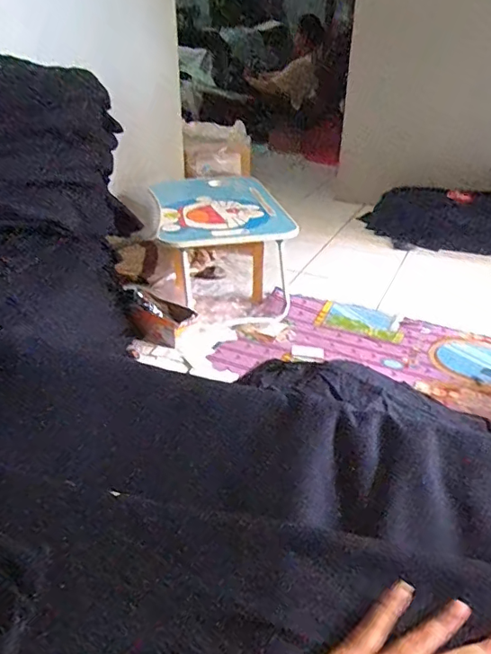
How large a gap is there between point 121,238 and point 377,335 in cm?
73.5

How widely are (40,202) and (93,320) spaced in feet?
1.291

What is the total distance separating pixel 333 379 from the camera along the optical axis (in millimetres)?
1041

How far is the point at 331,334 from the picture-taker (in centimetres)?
140.4

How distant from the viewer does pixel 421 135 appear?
8.491 ft

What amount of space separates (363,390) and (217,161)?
1.599m

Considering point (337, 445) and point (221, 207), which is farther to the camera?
point (221, 207)

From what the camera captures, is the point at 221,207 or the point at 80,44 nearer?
the point at 80,44

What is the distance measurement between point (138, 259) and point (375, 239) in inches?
38.07

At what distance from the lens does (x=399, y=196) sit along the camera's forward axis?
2.162m

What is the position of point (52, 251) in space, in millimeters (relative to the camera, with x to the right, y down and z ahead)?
(-444, -173, 1163)

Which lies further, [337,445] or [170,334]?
[170,334]

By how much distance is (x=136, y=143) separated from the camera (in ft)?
5.790

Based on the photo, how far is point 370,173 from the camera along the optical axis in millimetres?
2646

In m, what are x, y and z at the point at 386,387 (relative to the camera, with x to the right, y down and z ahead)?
(0.290, 0.125, 1.043)

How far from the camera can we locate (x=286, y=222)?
144.3 cm

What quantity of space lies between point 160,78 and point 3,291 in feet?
3.237

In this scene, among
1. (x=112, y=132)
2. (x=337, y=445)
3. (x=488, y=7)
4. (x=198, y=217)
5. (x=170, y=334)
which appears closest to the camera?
(x=337, y=445)

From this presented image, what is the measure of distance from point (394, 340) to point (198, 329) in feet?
1.759

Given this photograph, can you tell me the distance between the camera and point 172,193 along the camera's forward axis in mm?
1752

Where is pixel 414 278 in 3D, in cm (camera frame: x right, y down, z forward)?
(56.6, -16.5, 169.8)

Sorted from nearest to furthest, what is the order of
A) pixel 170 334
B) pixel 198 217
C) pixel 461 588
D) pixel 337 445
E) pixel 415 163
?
1. pixel 461 588
2. pixel 337 445
3. pixel 170 334
4. pixel 198 217
5. pixel 415 163

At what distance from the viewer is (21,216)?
1.027 meters
